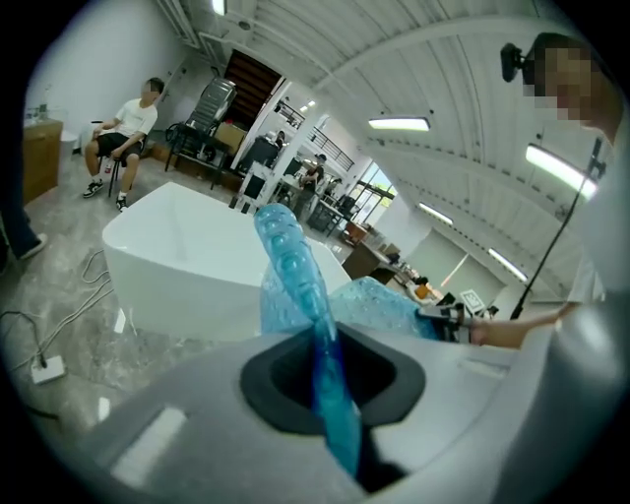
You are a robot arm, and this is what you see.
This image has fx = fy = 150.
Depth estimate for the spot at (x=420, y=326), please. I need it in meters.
Around 0.287 meters.
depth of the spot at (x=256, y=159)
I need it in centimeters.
Around 288.8 centimeters.
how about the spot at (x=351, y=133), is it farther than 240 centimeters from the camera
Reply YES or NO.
YES.
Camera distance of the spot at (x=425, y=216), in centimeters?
Around 530.5 centimeters.
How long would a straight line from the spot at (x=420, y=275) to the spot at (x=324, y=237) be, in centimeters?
Around 440.6 centimeters.
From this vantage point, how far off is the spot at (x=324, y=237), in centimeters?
Around 408.7 centimeters.
